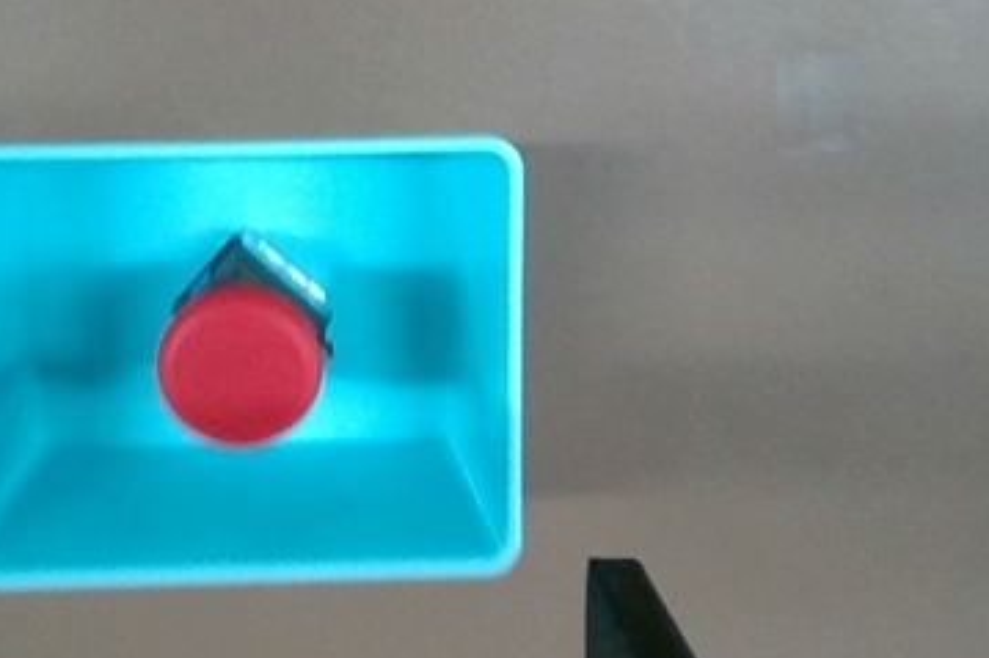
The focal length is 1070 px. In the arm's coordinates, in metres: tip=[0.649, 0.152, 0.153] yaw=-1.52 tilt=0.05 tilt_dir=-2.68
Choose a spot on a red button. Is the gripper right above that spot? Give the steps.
Red button: at (241, 353)
Spot straight below the gripper: (293, 407)
Offset right in the image ≈ -0.011 m
Offset up in the image ≈ 0.014 m
Image right, in the arm's axes = (cos(yaw), sin(yaw)) = (cos(-1.52), sin(-1.52)) = (0.051, -0.999)
Image up, in the arm's axes = (-sin(yaw), cos(yaw)) = (0.999, 0.051)
Move = offset right · image right + offset up · image up = -0.011 · (0.051, -0.999) + 0.014 · (0.999, 0.051) = (0.013, 0.012) m
New position = tip + move = (0.649, 0.152) + (0.013, 0.012) = (0.662, 0.164) m
Distance to move = √(0.013² + 0.012²) = 0.018 m
Lined up (within 0.02 m)? 0.018 < 0.02, so yes
